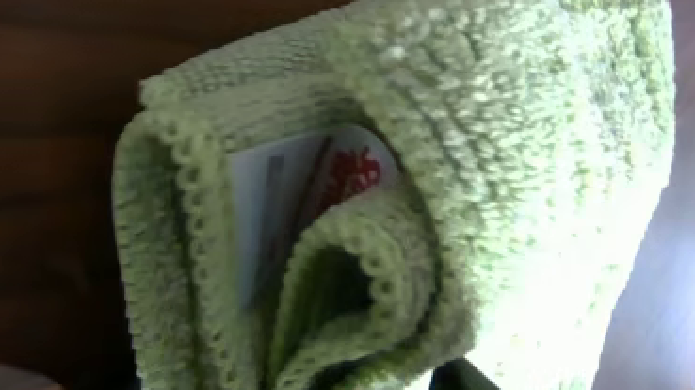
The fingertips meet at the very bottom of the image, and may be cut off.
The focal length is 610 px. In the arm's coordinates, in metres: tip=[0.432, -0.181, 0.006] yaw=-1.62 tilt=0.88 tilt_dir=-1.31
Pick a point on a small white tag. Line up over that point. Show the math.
Small white tag: pixel (298, 174)
Going straight down, the gripper lands at: (282, 383)
Error right in the image ≈ -0.005 m, after correcting for the viewing angle (in raw pixels, the point is right of the landing spot)
Error up in the image ≈ 0.035 m
Image right, in the arm's axes = (cos(yaw), sin(yaw)) = (cos(-1.62), sin(-1.62)) = (-0.049, -0.999)
Image up, in the arm's axes = (-sin(yaw), cos(yaw)) = (0.999, -0.049)
Move = error right · image right + error up · image up = -0.005 · (-0.049, -0.999) + 0.035 · (0.999, -0.049) = (0.035, 0.003) m
New position = tip + move = (0.432, -0.181) + (0.035, 0.003) = (0.467, -0.178) m
Length of the move = √(0.035² + 0.003²) = 0.035 m
Already lined up (within 0.02 m)? 0.035 ≥ 0.02, so no
